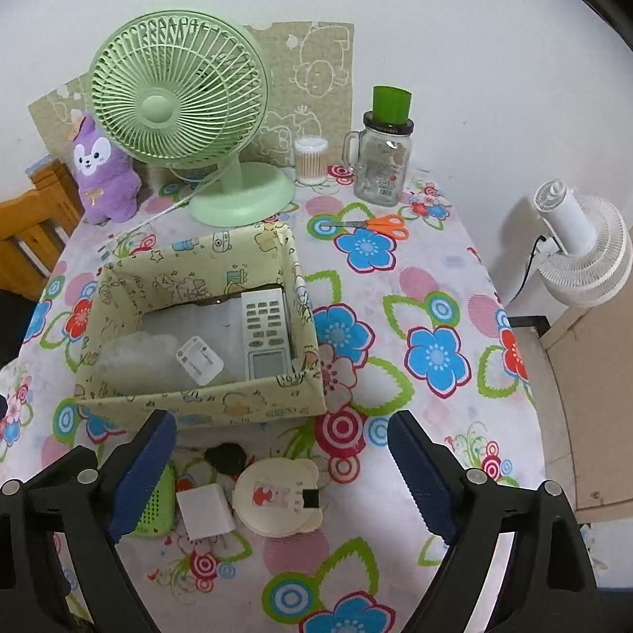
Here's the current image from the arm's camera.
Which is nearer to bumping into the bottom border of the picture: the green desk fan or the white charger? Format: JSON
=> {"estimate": "the white charger"}
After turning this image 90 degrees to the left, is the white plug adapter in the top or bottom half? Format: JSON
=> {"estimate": "bottom"}
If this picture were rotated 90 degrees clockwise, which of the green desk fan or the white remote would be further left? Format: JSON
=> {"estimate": "the white remote"}
